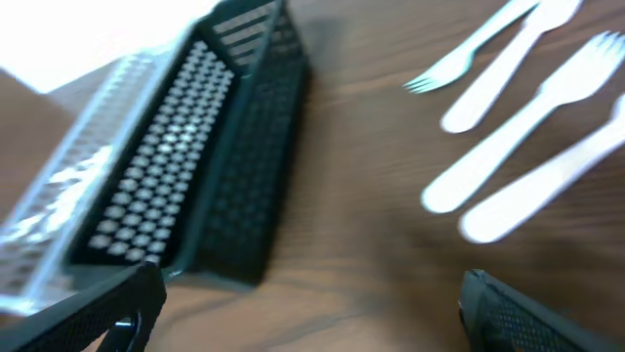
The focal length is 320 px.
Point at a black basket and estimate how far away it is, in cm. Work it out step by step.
Position in the image: (183, 213)
Endpoints: (139, 122), (280, 198)
Span in pixels = √((280 - 139)² + (198 - 122)²) = 160 px
Physical span ≈ 14.5 cm
Distance = focal length · physical span / span in pixels = 320 · 14.5 / 160 = 29.0 cm
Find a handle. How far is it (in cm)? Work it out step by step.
Position in the image: (450, 190)
Endpoints: (428, 209), (550, 102)
Span in pixels = √((550 - 428)² + (209 - 102)²) = 162 px
Physical span ≈ 10.8 cm
Distance = focal length · physical span / span in pixels = 320 · 10.8 / 162 = 21.3 cm
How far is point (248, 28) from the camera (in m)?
0.350
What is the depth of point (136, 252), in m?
0.261
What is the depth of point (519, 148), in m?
0.203
